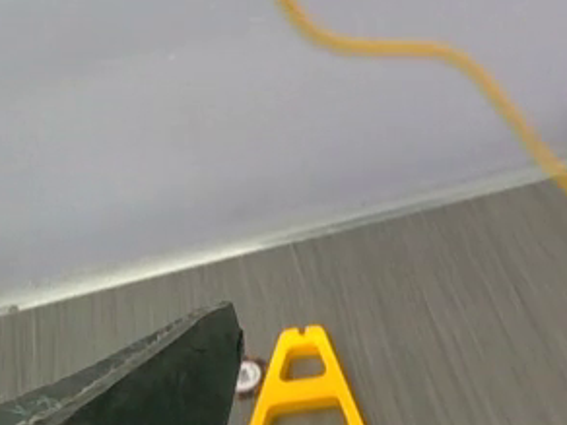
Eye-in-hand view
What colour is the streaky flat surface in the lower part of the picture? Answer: The surface is grey.
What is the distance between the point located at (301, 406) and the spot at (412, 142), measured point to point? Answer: They're about 30.4 centimetres apart.
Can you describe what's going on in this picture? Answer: A grey surface with a streaky, wood-like grain meets a pale, plain panel. A yellow shape like a capital A and a small round object with a white centre rest on the surface near a dark, pointed gripper finger, and a blurry yellow cord hangs across the upper right.
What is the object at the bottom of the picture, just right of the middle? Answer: A yellow letter A shape
